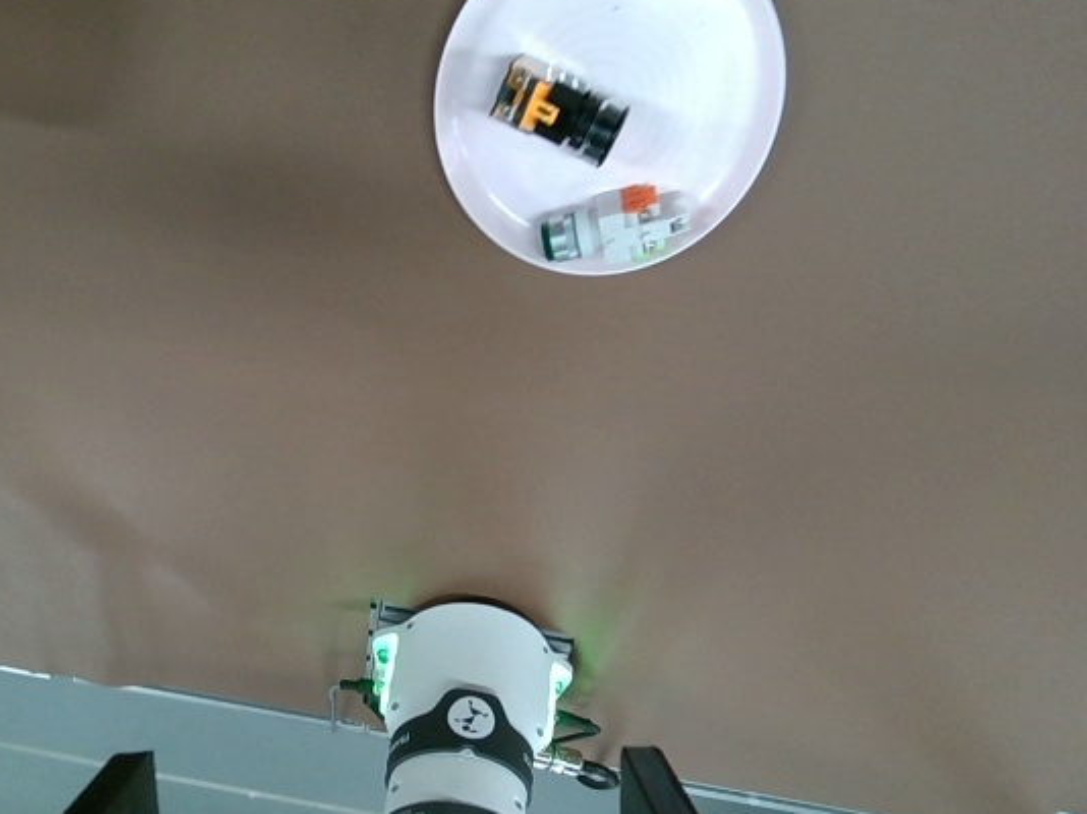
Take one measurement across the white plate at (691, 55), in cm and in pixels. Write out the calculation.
True size: about 18.5 cm
Edges: (436, 130), (776, 130)
Size in pixels = 776 - 436 = 340 px
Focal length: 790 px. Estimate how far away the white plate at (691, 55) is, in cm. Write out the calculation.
Depth = focal length * true size / size in pixels = 790 * 18.5 / 340 = 43.0 cm
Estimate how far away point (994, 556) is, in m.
0.597
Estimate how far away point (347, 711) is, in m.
0.833
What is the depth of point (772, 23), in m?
0.393
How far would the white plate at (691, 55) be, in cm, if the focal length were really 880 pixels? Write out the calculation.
Depth = focal length * true size / size in pixels = 880 * 18.5 / 340 = 47.9 cm
